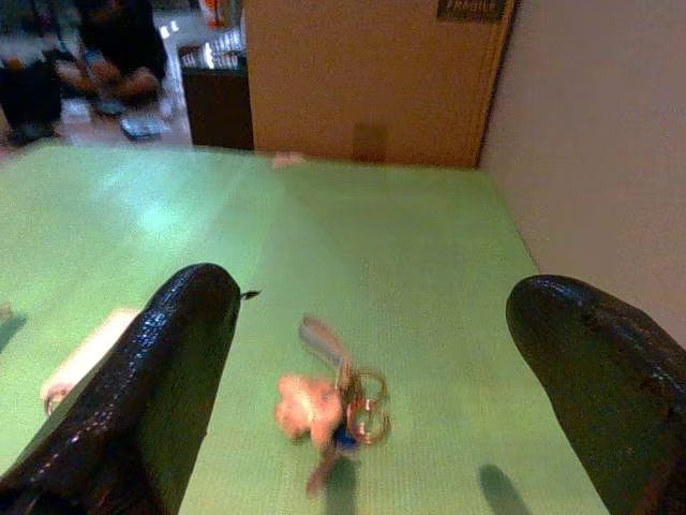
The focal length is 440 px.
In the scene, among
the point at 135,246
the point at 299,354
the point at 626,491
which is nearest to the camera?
the point at 626,491

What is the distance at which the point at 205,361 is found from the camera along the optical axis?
81mm

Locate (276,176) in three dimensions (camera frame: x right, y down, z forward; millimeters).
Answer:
(-89, -98, 560)

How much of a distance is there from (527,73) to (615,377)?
0.512 meters

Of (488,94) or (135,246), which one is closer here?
(135,246)

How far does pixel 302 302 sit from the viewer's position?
1.147 ft

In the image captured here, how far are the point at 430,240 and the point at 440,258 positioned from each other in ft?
0.102

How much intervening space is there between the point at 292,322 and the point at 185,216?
20.7 centimetres

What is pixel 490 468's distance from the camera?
239 mm

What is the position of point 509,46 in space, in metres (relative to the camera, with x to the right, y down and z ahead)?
(0.211, -0.262, 0.547)

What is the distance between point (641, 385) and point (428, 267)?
0.341 meters

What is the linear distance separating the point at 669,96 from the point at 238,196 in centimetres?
40.6

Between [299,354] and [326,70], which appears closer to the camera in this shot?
[299,354]

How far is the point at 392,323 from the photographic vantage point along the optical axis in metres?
0.334

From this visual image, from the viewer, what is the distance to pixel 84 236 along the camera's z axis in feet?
1.361

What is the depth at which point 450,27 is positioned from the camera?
0.504m

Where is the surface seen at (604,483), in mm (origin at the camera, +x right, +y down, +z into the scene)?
(44, 40, 73)

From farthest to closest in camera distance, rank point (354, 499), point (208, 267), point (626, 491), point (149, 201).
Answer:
point (149, 201) > point (354, 499) > point (208, 267) > point (626, 491)

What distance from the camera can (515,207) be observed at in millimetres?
498

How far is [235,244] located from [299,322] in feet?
0.429

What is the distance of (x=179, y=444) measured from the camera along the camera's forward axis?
0.230 feet

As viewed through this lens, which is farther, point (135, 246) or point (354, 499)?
point (135, 246)

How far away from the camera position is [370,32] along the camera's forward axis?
1.691 ft
